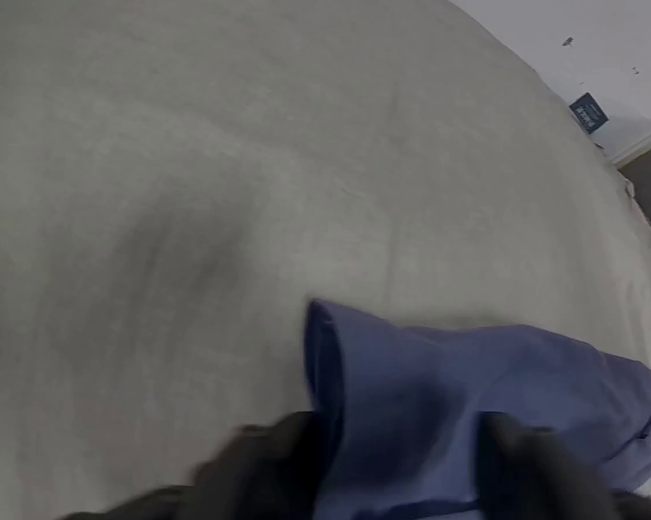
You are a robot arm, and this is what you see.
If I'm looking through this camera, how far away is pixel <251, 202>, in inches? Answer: 6 inches.
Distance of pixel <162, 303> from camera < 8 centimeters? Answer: No.
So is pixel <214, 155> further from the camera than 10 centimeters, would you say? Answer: Yes.
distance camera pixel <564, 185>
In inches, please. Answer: 15 inches.
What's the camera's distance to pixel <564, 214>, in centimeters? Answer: 34 centimeters.
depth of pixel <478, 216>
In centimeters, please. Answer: 23 centimeters.
